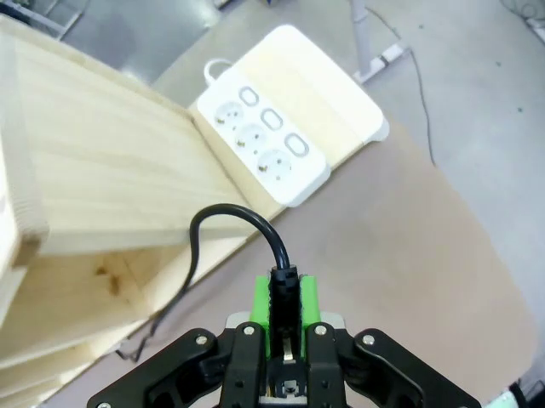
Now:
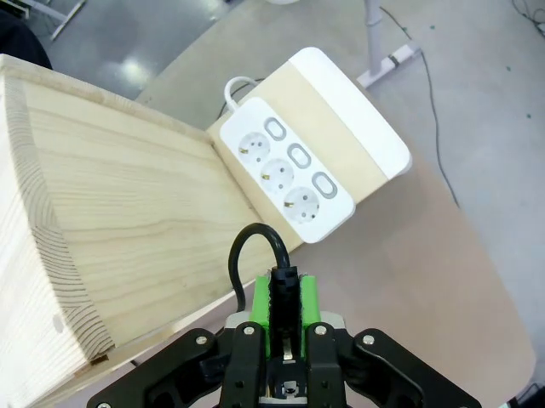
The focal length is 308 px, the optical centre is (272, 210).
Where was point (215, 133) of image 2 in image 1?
[195, 108]
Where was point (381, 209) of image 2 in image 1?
[361, 177]
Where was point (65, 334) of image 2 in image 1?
[6, 213]
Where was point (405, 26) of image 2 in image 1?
[395, 27]
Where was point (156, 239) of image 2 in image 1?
[117, 169]
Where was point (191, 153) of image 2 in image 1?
[167, 120]
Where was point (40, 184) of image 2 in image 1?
[16, 103]
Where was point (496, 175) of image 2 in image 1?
[490, 169]
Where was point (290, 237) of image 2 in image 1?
[267, 202]
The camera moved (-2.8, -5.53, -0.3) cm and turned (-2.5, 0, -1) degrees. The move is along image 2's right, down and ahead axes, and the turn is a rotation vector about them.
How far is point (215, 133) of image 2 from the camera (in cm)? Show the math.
In image 1: (195, 108)
Lens distortion: too large to triangulate
Depth: about 40.0 cm
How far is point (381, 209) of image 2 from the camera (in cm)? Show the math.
In image 1: (361, 177)
Lens distortion: small
With the camera's turn undone = (361, 177) rotated by (2.5, 0, 1) degrees = (362, 165)
Disparity in y = 165 - 209 = -44 px
Pixels from centre = 165 - 210 = -45 px
Depth = (focal length * move down - pixels from centre * move ahead) / disparity = (308 * (-5.53) - (-45) * (-0.3)) / (-44) = (-1703.24 - 13.5) / (-44) = -1716.74 / (-44) = 39.0 cm
